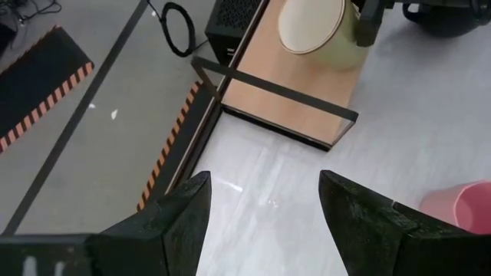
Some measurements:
how far up or down should you move the gripper, in its own frame, to line up on the pink mug at (469, 195)? It's 13.9cm down.
For alignment with the cream mug at (317, 22), how should the TCP move sideways and vertically in the tool frame? Go 7.7cm to the right and 8.8cm up.
how far in front of the tool tip is the cream mug at (317, 22), along the approach Close to 24.4cm.
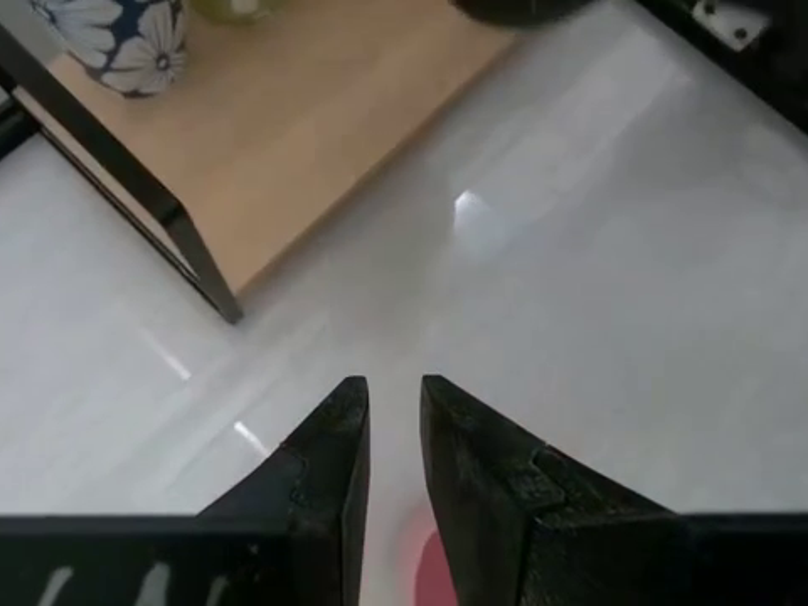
how far up or down should you move the gripper, in its own frame, to line up on the flowered mug? It's 9.3cm up.
For alignment with the wooden board at (310, 90), how should the TCP move sideways and vertically in the tool frame? Go 3.4cm to the left and 6.8cm up.
how far in front of the tool tip is the wooden board at (310, 90), along the approach Close to 28.4cm.
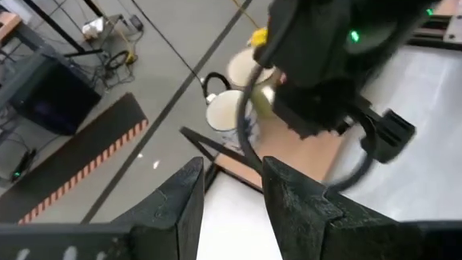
how far in front of the tool tip is the wooden board at (309, 154), along the approach Close to 31.2cm.
